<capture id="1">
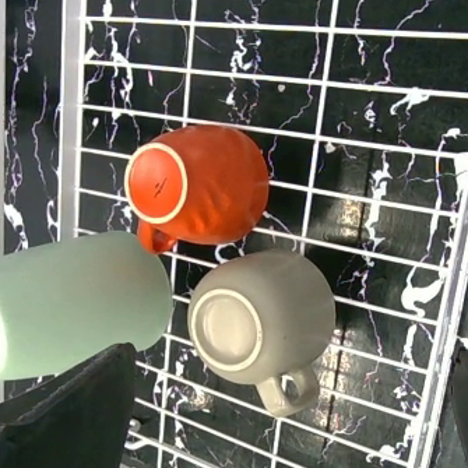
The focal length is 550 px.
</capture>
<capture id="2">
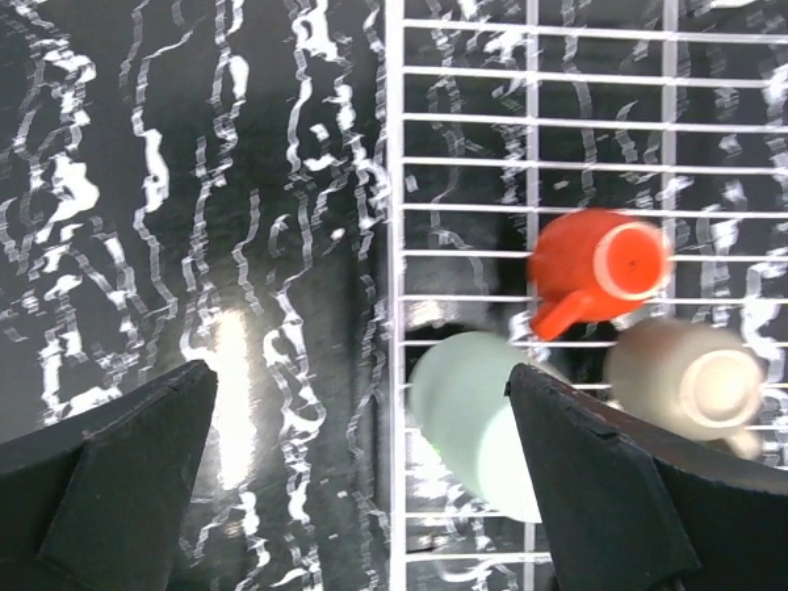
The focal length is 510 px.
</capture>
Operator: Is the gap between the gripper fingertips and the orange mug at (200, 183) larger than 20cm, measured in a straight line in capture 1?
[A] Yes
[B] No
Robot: [B]
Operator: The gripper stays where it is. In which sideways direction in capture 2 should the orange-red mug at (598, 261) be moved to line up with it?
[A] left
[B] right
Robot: [A]
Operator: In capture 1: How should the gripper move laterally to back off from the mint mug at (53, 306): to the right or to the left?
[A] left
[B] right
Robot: [B]
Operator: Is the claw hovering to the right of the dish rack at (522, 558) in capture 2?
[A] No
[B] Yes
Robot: [A]
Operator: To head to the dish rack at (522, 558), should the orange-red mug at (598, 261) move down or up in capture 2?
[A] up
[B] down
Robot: [B]
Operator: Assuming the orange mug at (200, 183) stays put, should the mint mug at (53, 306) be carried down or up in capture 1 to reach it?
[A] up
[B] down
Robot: [A]
